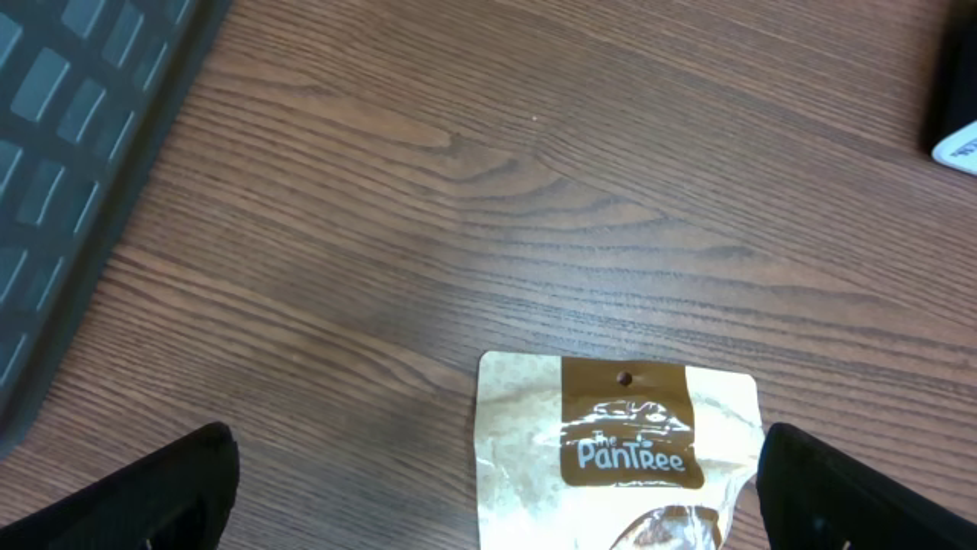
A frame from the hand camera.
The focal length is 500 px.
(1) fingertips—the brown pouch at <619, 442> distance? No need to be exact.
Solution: About 17 cm from the brown pouch at <619, 442>.
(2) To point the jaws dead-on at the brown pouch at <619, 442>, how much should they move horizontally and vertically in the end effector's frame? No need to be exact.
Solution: The gripper should go 6 cm to the right and 11 cm down.
